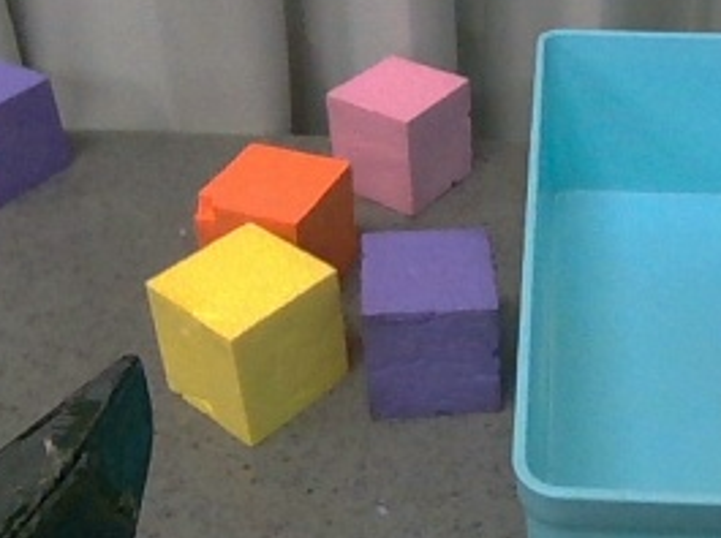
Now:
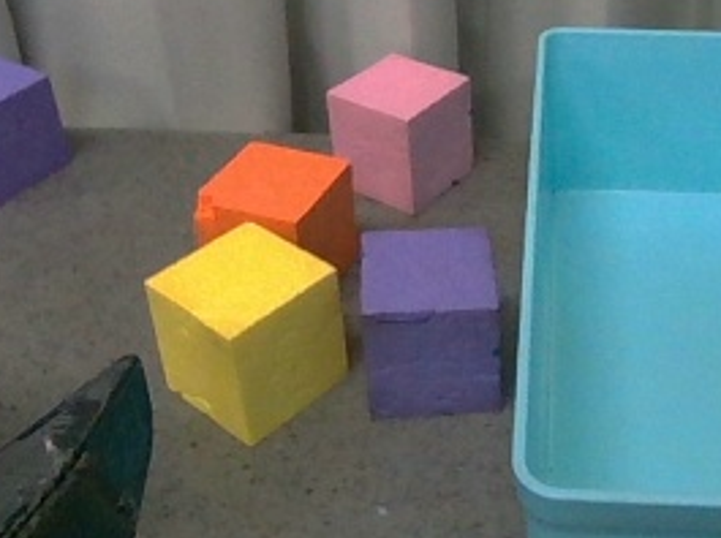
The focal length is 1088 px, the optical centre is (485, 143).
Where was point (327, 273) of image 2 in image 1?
[328, 273]
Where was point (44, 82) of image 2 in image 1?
[45, 84]
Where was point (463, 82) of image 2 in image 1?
[463, 84]
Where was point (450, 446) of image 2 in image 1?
[450, 447]
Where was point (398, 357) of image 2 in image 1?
[398, 357]
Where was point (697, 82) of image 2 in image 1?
[696, 84]
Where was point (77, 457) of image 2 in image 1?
on the gripper
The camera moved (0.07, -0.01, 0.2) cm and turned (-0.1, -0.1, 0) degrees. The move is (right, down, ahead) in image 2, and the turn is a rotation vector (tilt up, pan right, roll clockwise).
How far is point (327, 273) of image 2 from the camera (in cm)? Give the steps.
Match in image 1: (328, 273)
Lens distortion: small
Corrected for the turn = (328, 273) rotated by (0.1, 0.1, 0) degrees = (330, 271)
Parallax in x = 330 - 327 = 3 px, too small to triangulate
Depth ~ 46.1 cm
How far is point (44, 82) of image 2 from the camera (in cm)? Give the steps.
Match in image 1: (45, 84)
Lens distortion: small
Corrected for the turn = (45, 84) rotated by (0.1, 0.1, 0) degrees = (47, 82)
Parallax in x = 47 - 44 = 3 px, too small to triangulate
Depth ~ 64.4 cm
